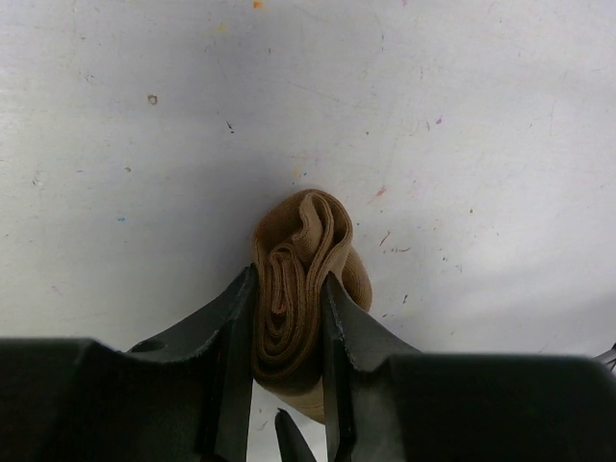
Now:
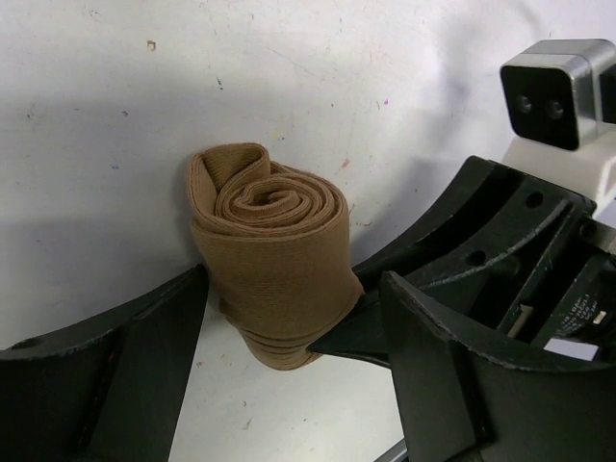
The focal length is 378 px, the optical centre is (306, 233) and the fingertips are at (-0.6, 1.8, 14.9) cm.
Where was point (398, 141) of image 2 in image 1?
[452, 161]
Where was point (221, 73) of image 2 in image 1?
[232, 117]
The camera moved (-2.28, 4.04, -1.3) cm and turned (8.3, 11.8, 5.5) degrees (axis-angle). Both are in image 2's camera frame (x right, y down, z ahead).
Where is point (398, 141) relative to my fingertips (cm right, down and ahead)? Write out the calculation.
Match in image 1: (452, 161)
Lens distortion: small
Corrected for the turn = (452, 161) rotated by (-8.3, -11.8, -5.5) degrees = (362, 210)
Shift in y = 210 - 141 = 69 px
Pixels from centre = 210 - 233 = -23 px
Depth = (focal length * move down - pixels from centre * move ahead) / shift = (378 * 4.04 - (-23) * (-1.3)) / 69 = (1527.12 - 29.9) / 69 = 1497.22 / 69 = 21.7 cm
Right of the camera = (x - centre x) * depth / focal length = (398 - 306) * 21.7 / 378 = 5.3 cm
Down from the camera = (y - centre y) * depth / focal length = (141 - 233) * 21.7 / 378 = -5.3 cm
From the fingertips = (right, down, depth) - fingertips = (5.3, -5.3, 21.7) - (-0.6, 1.8, 14.9) = (5.9, -7.1, 6.8) cm
If I closed now, would that point be between the fingertips? no
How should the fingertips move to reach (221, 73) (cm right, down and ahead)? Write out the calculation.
Match in image 1: (232, 117)
Lens distortion: small
Corrected for the turn = (232, 117) rotated by (-8.3, -11.8, -5.5) degrees = (142, 181)
Shift in y = 181 - 73 = 108 px
Pixels from centre = 181 - 233 = -52 px
Depth = (focal length * move down - pixels from centre * move ahead) / shift = (378 * 4.04 - (-52) * (-1.3)) / 108 = (1527.12 - 67.6) / 108 = 1459.52 / 108 = 13.5 cm
Right of the camera = (x - centre x) * depth / focal length = (221 - 306) * 13.5 / 378 = -3.0 cm
Down from the camera = (y - centre y) * depth / focal length = (73 - 233) * 13.5 / 378 = -5.7 cm
From the fingertips = (right, down, depth) - fingertips = (-3.0, -5.7, 13.5) - (-0.6, 1.8, 14.9) = (-2.4, -7.5, -1.4) cm
If I closed now, would that point be between the fingertips? no
